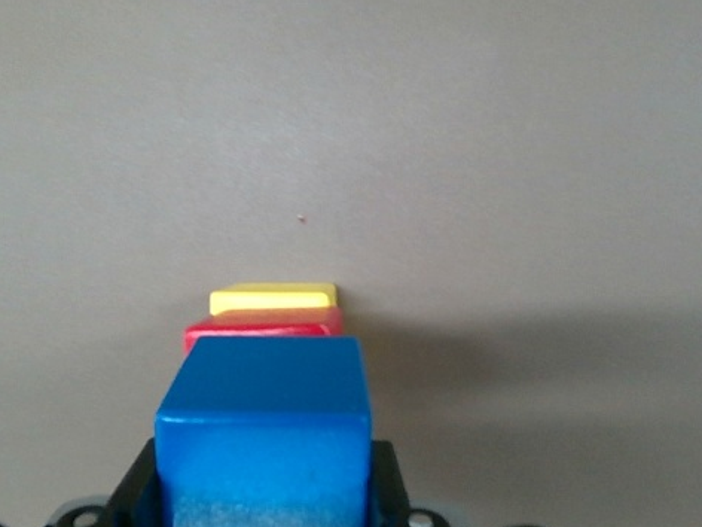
When you look at this photo, can you tell me which of the two, the blue block located at (265, 475) or the spot at pixel (414, 494), is positioned farther away from the camera that took it? Answer: the spot at pixel (414, 494)
What's the depth of the spot at pixel (577, 286) in this frame (centimetres)? Answer: 27.9 centimetres
For this image, determine the depth of the spot at pixel (205, 106). Measure in centimetres. Answer: 28.3 centimetres
Determine the distance from the spot at pixel (365, 54) to the blue block located at (265, 475). Measure in centimetres. Answer: 21.0 centimetres
distance camera the spot at pixel (365, 54)
Measure in centimetres. Answer: 27.8 centimetres
From the camera, how far is the spot at pixel (490, 349) (centimetres)? Answer: 28.2 centimetres
Quick check: how far is the spot at pixel (490, 349) from the spot at pixel (577, 286) (centimetres)? Answer: 5.0 centimetres
How far into the scene is the spot at pixel (103, 463), counting from the camera (centimetres)? Answer: 29.5 centimetres
